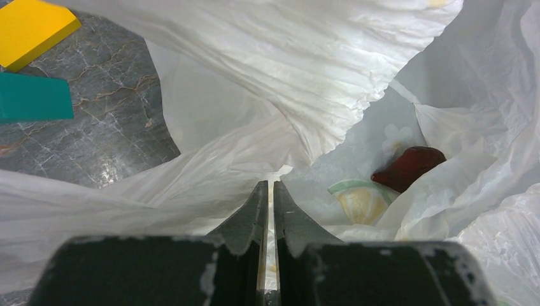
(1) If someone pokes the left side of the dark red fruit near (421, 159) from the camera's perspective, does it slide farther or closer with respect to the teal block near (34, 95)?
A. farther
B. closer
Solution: A
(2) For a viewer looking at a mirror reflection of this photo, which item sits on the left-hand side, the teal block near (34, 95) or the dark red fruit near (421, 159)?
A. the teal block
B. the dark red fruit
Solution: B
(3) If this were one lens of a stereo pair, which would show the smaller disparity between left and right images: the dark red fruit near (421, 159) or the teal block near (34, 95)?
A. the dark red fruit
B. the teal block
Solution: A
